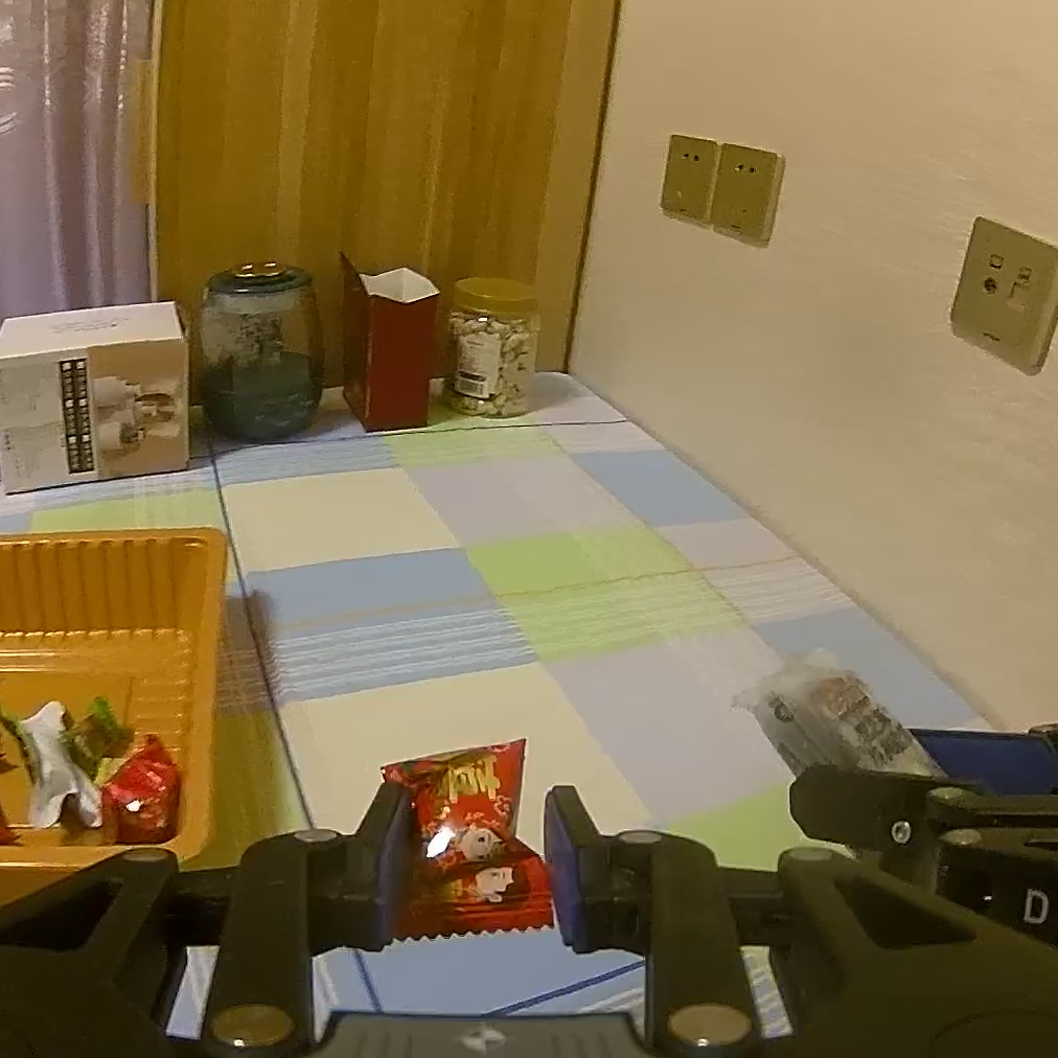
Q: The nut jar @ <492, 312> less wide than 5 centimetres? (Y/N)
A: N
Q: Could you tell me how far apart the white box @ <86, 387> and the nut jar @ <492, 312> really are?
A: 41.6 centimetres
